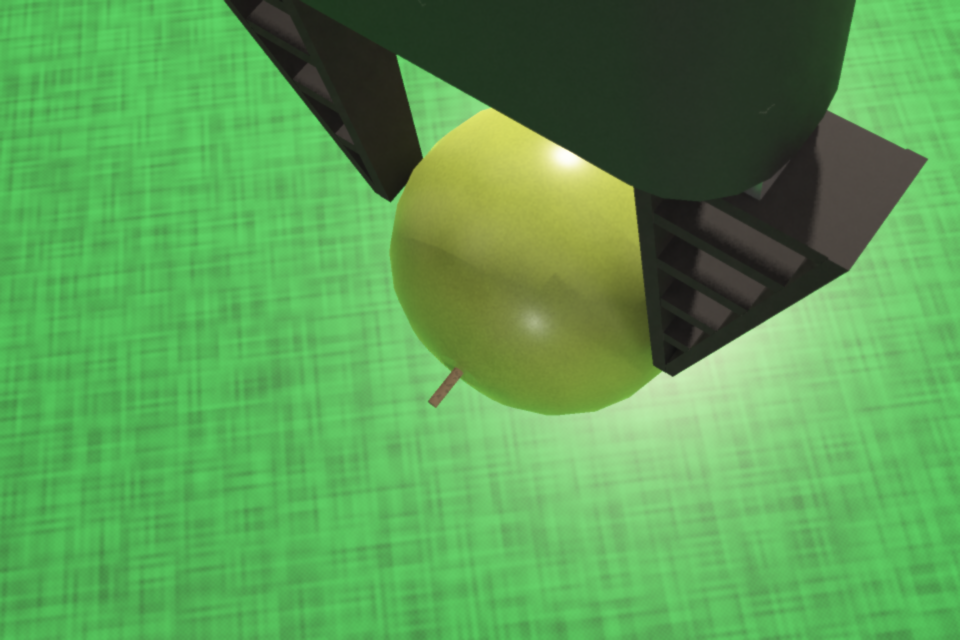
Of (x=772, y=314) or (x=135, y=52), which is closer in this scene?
(x=772, y=314)

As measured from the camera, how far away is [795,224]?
178 mm

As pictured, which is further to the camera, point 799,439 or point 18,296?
point 18,296

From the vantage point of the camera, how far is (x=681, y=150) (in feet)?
0.528

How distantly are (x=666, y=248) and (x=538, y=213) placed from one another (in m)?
0.046

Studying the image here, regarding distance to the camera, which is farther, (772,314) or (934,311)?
(934,311)

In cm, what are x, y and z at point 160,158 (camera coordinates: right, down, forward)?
(-13.6, -6.9, 52.5)

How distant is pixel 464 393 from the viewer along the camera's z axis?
0.470 metres

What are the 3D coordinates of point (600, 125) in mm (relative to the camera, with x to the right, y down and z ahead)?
(16, -26, 165)

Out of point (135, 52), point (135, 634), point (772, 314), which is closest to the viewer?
point (772, 314)

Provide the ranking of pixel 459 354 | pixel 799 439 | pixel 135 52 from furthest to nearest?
pixel 135 52, pixel 799 439, pixel 459 354

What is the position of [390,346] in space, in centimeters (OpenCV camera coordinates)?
(-3.5, 1.0, 48.0)

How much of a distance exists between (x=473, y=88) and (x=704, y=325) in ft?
0.240

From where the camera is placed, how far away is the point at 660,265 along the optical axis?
8.62 inches

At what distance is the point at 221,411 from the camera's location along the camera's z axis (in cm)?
46.9

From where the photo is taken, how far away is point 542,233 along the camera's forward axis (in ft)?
0.843

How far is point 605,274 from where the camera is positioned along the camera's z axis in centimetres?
25.8

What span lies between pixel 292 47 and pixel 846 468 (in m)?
0.288

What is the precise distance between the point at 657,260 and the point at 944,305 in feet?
1.001

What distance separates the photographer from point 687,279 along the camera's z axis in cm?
21.6

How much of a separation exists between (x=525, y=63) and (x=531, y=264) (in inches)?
3.74

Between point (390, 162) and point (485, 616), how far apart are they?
20.1 cm

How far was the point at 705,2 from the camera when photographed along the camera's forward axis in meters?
0.134
